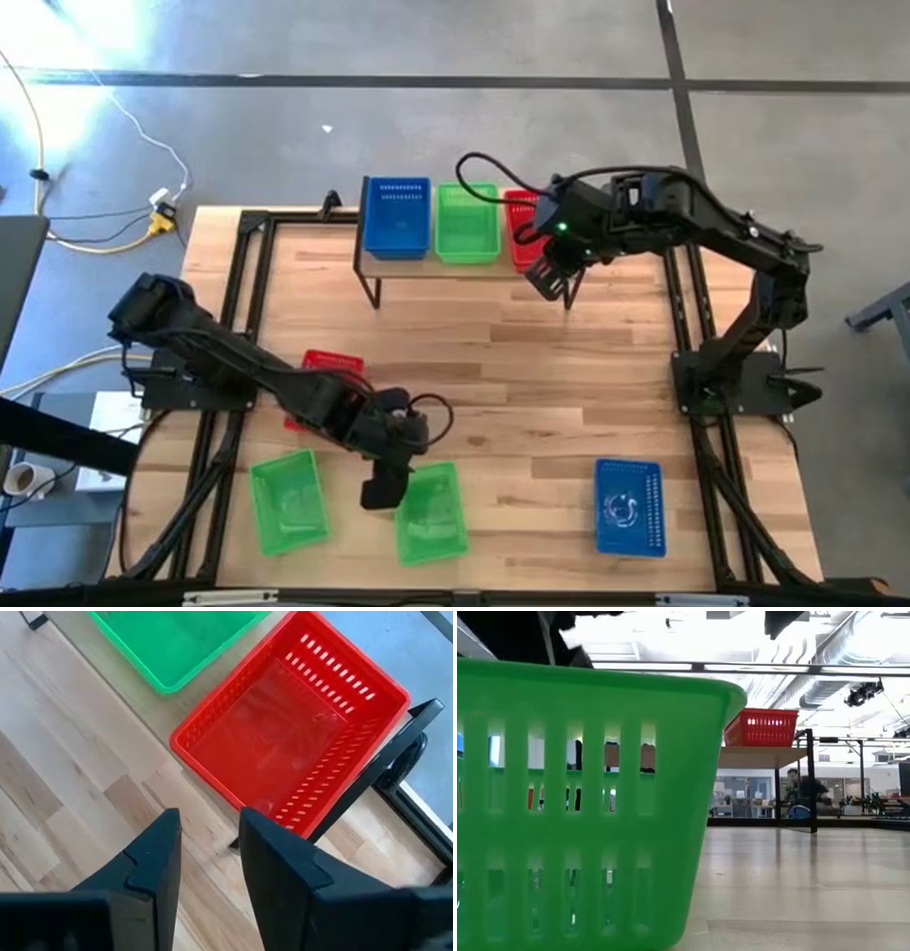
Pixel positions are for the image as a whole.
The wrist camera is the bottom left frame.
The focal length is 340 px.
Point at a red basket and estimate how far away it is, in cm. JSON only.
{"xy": [290, 731], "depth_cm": 30.7}
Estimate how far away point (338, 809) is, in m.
0.265
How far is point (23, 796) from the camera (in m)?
0.414
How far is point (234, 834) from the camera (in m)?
0.435
